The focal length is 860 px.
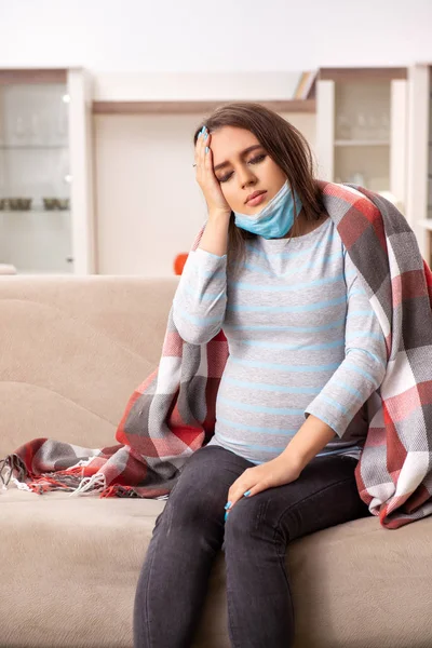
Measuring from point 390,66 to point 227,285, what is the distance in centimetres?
399

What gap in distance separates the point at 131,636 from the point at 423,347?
2.33ft

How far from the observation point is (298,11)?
5.36 meters

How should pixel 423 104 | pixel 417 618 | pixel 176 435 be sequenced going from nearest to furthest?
pixel 417 618 < pixel 176 435 < pixel 423 104

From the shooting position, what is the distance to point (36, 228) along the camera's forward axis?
214 inches

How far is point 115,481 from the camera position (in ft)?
5.81

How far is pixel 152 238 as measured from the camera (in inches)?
220

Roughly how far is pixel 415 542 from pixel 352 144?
4146 mm

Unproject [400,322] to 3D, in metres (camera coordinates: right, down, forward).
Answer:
(0.32, 0.00, 1.48)

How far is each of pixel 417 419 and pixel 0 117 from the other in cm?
450

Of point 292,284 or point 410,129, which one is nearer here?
point 292,284

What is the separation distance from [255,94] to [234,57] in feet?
0.93

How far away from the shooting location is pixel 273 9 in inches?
211

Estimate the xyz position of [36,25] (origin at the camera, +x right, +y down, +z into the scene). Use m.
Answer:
(-1.13, -1.87, 5.40)

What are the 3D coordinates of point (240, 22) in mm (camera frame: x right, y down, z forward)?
(152, -1892, 5391)

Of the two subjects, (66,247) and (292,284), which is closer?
(292,284)

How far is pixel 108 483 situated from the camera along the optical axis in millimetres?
1751

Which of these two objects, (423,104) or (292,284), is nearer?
(292,284)

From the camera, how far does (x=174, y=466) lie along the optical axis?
5.78 ft

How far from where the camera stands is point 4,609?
1.48 m

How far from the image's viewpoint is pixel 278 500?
4.49ft

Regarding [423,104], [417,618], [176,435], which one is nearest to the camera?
[417,618]

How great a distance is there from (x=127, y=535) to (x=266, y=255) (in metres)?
0.55
